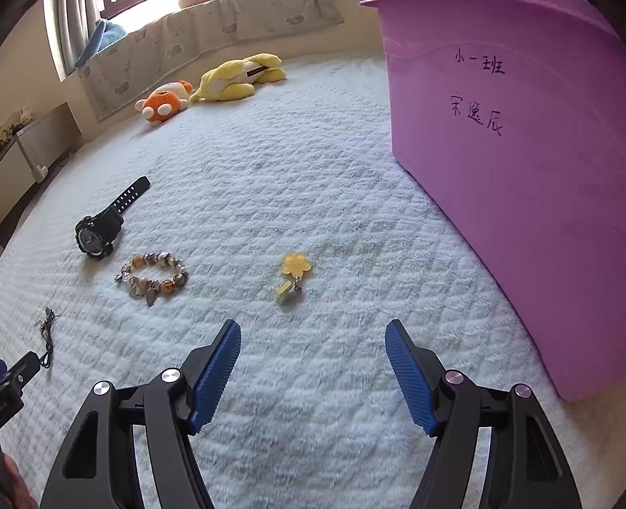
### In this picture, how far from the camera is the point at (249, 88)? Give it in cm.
51.8 centimeters

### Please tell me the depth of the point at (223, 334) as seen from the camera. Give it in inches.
3.9 inches

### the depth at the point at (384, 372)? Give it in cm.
12.5 centimeters

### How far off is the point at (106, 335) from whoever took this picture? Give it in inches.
6.0 inches

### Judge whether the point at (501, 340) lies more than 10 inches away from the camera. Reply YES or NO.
NO

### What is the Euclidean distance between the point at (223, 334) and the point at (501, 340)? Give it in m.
0.160 meters

